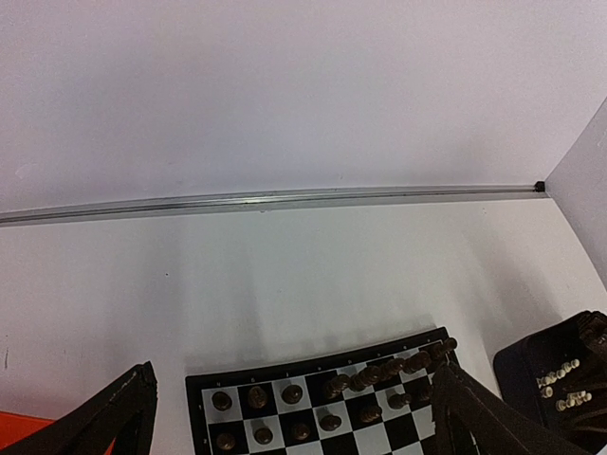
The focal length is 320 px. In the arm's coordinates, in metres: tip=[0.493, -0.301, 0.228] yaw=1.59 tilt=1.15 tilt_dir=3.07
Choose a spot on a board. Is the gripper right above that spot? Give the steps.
Board: at (403, 431)
Going straight down, the gripper lands at: (251, 425)
Error right in the picture ≈ 0.143 m
Error up in the picture ≈ -0.011 m
Picture right, in the arm's axes = (cos(yaw), sin(yaw)) = (cos(1.59), sin(1.59)) = (-0.019, 1.000)
Picture up, in the arm's axes = (-sin(yaw), cos(yaw)) = (-1.000, -0.019)
Move = error right · picture right + error up · picture up = 0.143 · (-0.019, 1.000) + (-0.011) · (-1.000, -0.019) = (0.008, 0.143) m
Goal = tip + move = (0.493, -0.301) + (0.008, 0.143) = (0.501, -0.158) m
Length of the move = √(0.008² + 0.143²) = 0.143 m
Lined up (within 0.02 m)? 0.143 ≥ 0.02, so no
